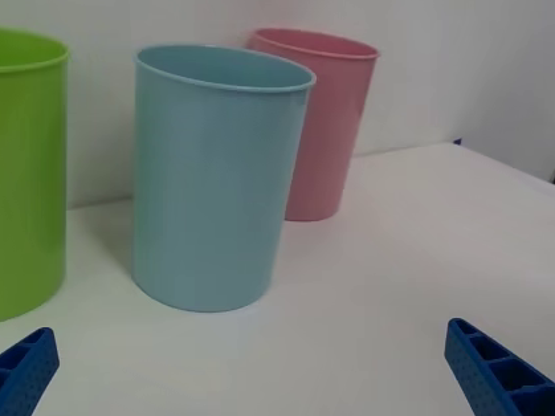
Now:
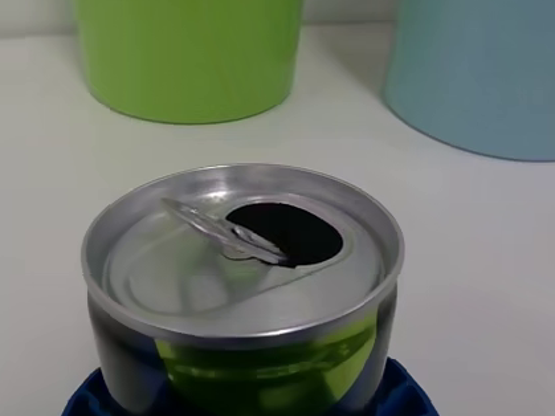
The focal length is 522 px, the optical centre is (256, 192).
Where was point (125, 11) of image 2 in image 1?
out of view
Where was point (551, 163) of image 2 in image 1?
[237, 309]
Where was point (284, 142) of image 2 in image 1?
[59, 326]
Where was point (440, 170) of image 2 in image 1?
[167, 329]
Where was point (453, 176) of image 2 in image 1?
[175, 333]
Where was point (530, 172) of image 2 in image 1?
[223, 320]
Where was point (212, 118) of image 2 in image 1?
[3, 316]
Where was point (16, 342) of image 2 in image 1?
out of view
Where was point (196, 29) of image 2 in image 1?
out of view
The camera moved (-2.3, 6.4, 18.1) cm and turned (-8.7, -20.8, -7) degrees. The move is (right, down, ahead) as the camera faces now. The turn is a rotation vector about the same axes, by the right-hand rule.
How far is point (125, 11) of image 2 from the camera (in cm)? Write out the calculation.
Same point in image 1: out of view, so can't triangulate
Estimated depth ≈ 29.1 cm
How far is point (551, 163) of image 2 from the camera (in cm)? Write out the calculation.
Same point in image 1: (237, 309)
Lens distortion: small
Corrected for the turn = (237, 309) rotated by (8.7, 20.8, 7) degrees = (421, 240)
Shift in x = 421 - 551 = -130 px
Pixels from centre = 421 - 256 = 165 px
Depth = (focal length · move right - pixels from centre · move ahead) / shift = (522 · (-2.3) - 165 · 18.1) / (-130) = (-1200.6 - 2986.5) / (-130) = -4187.1 / (-130) = 32.2 cm
